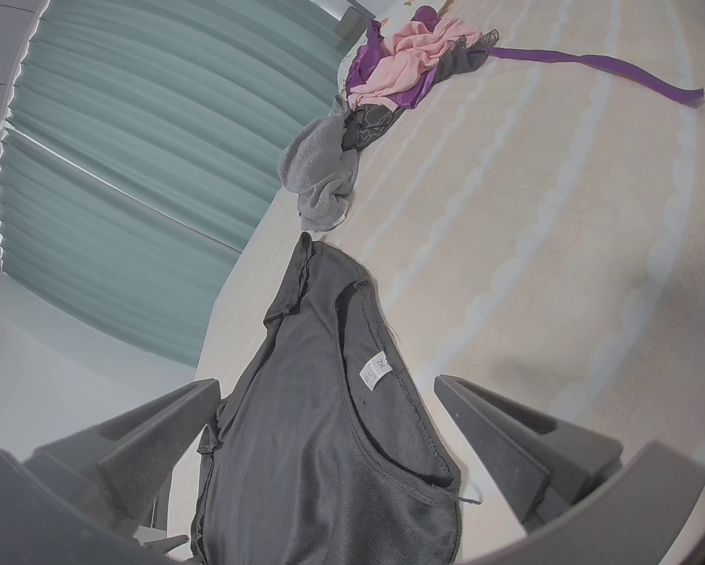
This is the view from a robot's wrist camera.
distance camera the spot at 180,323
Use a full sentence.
The depth of the spot at 180,323 is 185.6 cm.
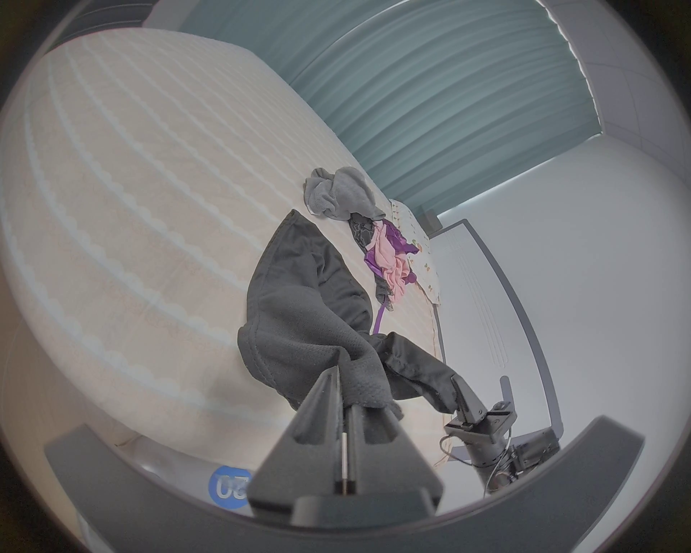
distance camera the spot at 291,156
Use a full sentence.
The depth of the spot at 291,156 is 47.6 cm.
